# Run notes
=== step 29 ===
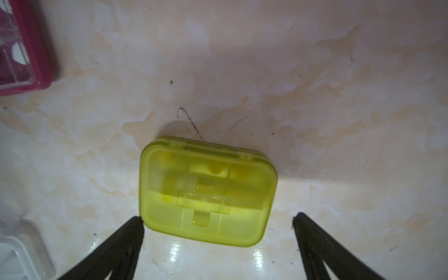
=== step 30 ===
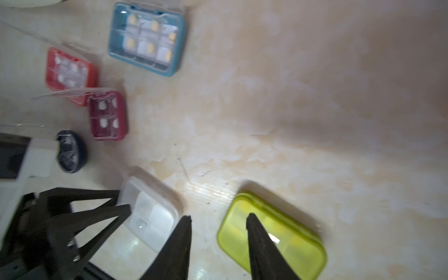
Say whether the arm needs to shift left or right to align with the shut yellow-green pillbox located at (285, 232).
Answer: right
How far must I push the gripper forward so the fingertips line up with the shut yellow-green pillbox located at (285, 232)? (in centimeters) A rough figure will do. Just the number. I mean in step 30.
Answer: 4
